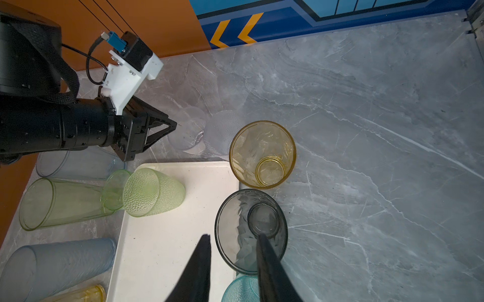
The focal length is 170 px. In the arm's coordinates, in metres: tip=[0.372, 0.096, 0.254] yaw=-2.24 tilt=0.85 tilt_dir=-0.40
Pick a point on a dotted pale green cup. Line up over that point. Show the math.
Dotted pale green cup: at (153, 193)
Going straight down, the gripper lands at: (261, 226)
Error right in the picture ≈ -0.180 m
Error up in the picture ≈ 0.041 m
Picture right, in the arm's axes = (cos(yaw), sin(yaw)) = (cos(-2.24), sin(-2.24)) = (-0.620, -0.784)
Picture up, in the arm's axes = (-sin(yaw), cos(yaw)) = (0.784, -0.620)
Move = error right · picture right + error up · picture up = -0.180 · (-0.620, -0.784) + 0.041 · (0.784, -0.620) = (0.144, 0.116) m
Goal = tip + move = (0.372, 0.096) + (0.144, 0.116) = (0.516, 0.212) m
Distance to move = √(0.144² + 0.116²) = 0.185 m
Lined up already (within 0.02 m)? 0.185 ≥ 0.02, so no
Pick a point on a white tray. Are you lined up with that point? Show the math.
White tray: at (158, 239)
Going straight down, the gripper lands at: (261, 226)
Error right in the picture ≈ -0.237 m
Error up in the picture ≈ -0.039 m
Picture right, in the arm's axes = (cos(yaw), sin(yaw)) = (cos(-2.24), sin(-2.24)) = (-0.620, -0.784)
Picture up, in the arm's axes = (-sin(yaw), cos(yaw)) = (0.784, -0.620)
Move = error right · picture right + error up · picture up = -0.237 · (-0.620, -0.784) + (-0.039) · (0.784, -0.620) = (0.116, 0.210) m
Goal = tip + move = (0.372, 0.096) + (0.116, 0.210) = (0.488, 0.306) m
Distance to move = √(0.116² + 0.210²) = 0.240 m
Lined up (within 0.02 m)? 0.240 ≥ 0.02, so no
